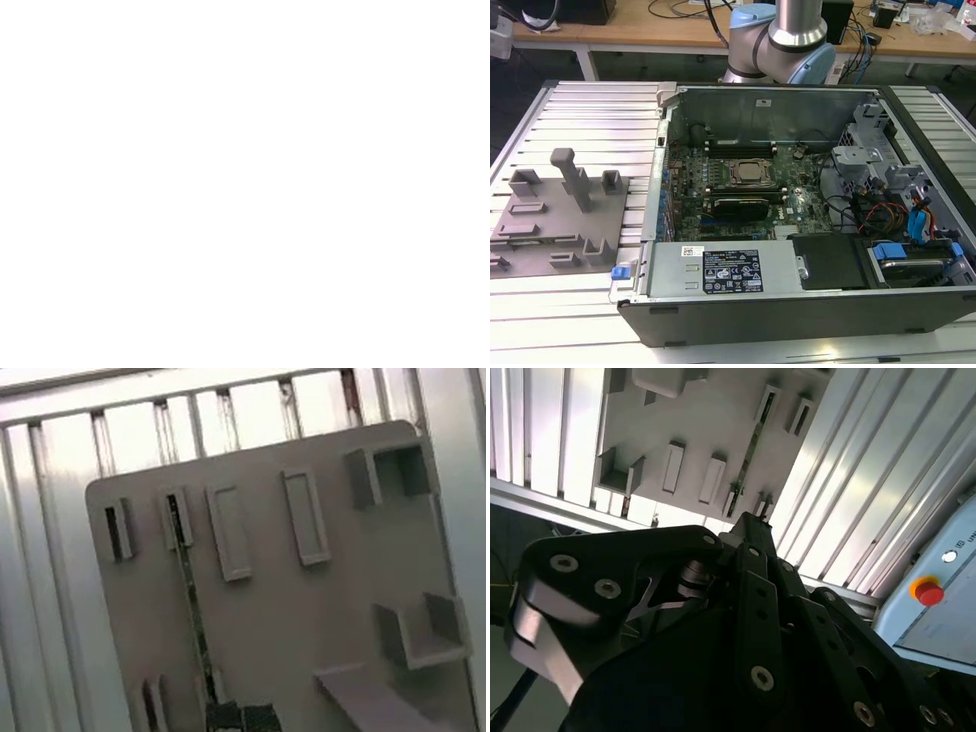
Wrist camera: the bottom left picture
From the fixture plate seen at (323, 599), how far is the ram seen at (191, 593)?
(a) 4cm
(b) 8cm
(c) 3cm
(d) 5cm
(b)
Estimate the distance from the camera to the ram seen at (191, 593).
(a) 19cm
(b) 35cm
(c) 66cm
(b)
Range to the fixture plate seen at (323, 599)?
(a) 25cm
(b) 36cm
(b)
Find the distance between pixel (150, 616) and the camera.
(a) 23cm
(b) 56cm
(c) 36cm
(c)
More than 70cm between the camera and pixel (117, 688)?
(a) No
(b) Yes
(a)
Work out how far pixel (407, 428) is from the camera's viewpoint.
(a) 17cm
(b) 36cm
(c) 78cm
(b)
